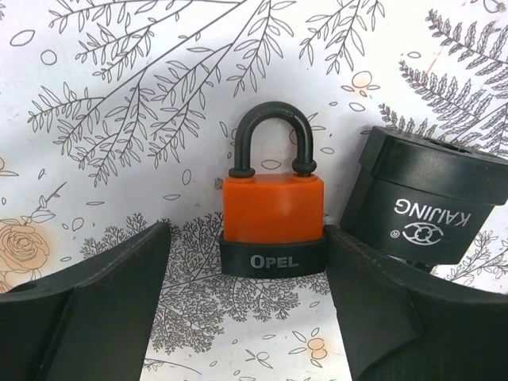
Q1. From this photo, how wide is the orange-bodied padlock located at (x=272, y=234)?
Options: 7 cm | 4 cm | 12 cm | 2 cm
A1. 4 cm

Q2. What is the real-world size of the orange-bodied padlock located at (x=272, y=234) at its longest?
Options: 7 cm | 4 cm | 2 cm | 14 cm
A2. 7 cm

Q3. The orange-bodied padlock located at (x=272, y=234) is how far from the camera?
Options: 13 cm | 22 cm | 7 cm | 4 cm
A3. 13 cm

Q4. the depth at the black steel shackle?
Options: 19 cm | 13 cm
A4. 13 cm

